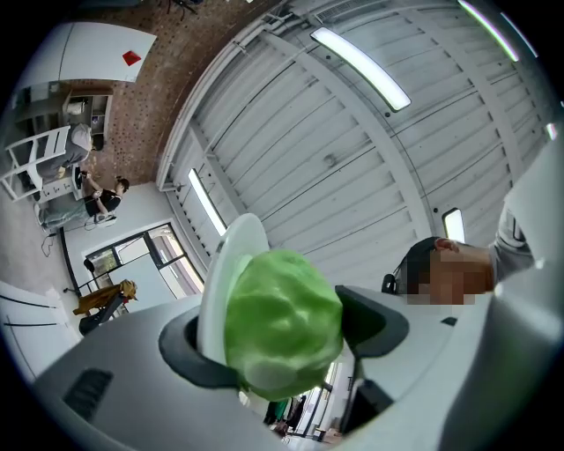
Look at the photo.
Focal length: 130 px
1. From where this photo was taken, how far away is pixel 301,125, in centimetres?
132.6 centimetres.
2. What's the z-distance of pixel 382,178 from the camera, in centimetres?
117.6 centimetres.
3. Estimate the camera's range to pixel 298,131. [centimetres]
136.7 centimetres.
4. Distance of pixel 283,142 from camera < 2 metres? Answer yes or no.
Yes.
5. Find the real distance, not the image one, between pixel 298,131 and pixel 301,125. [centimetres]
8.4 centimetres.
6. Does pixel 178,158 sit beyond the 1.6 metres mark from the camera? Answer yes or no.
Yes.
